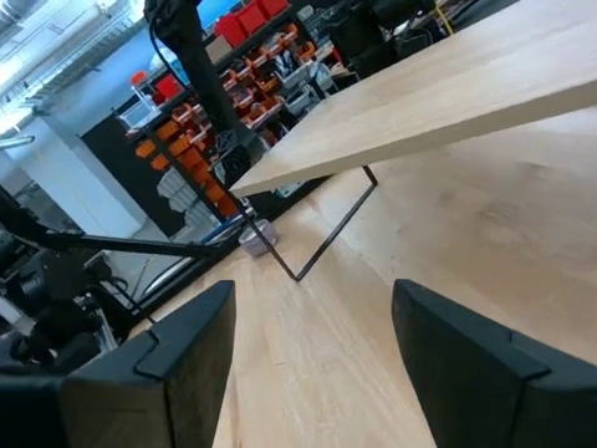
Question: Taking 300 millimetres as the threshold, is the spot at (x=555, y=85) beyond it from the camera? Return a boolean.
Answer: False

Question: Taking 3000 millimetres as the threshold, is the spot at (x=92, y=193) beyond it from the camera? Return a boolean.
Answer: True

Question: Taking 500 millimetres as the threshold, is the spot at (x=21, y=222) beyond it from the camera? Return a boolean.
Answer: True

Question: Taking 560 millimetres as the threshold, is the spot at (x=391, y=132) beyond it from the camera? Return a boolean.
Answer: False

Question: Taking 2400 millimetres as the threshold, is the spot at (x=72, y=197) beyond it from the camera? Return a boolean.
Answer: True

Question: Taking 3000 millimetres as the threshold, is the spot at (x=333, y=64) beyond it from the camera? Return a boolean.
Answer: False

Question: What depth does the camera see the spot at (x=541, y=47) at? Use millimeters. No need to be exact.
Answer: Approx. 238 millimetres

